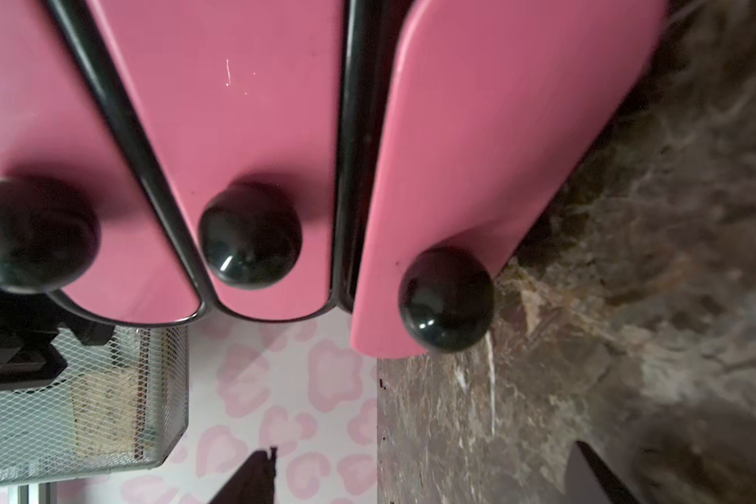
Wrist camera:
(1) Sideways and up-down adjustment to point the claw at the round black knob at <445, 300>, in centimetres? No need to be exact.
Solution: 1 centimetre right; 3 centimetres up
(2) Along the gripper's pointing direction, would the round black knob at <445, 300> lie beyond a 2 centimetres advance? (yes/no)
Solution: yes
